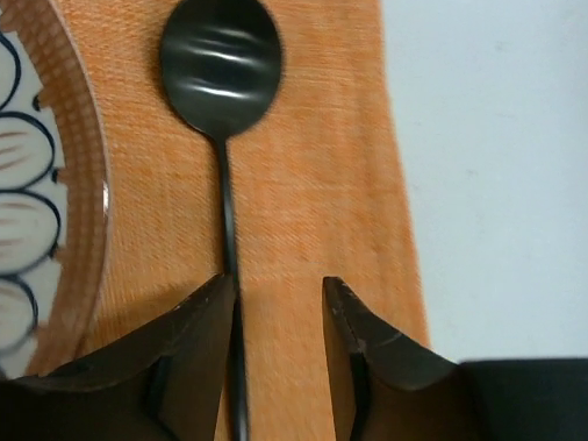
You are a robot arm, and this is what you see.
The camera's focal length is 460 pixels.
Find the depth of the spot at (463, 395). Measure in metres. 0.039 m
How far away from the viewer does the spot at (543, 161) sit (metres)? 0.312 m
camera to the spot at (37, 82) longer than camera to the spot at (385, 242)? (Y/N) N
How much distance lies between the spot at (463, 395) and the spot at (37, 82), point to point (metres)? 0.131 m
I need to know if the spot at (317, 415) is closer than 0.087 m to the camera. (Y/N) N
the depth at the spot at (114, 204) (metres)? 0.154 m
